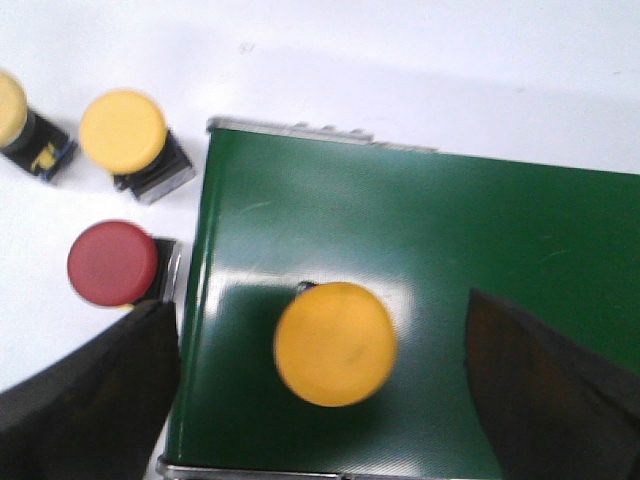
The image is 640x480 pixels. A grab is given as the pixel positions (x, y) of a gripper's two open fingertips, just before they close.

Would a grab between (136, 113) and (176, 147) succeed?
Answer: No

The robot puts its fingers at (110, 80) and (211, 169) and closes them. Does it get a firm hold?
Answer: Yes

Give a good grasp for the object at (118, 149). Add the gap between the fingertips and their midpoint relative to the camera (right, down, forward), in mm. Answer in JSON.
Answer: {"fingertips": [[94, 186], [184, 107]], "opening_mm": 61, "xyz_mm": [-94, -37, 255]}

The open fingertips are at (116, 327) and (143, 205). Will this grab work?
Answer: Yes

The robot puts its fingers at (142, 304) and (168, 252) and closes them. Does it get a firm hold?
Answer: No

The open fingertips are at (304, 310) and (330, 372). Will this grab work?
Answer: No

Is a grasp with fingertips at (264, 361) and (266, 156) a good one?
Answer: No

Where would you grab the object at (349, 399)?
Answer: [[273, 400], [380, 272]]

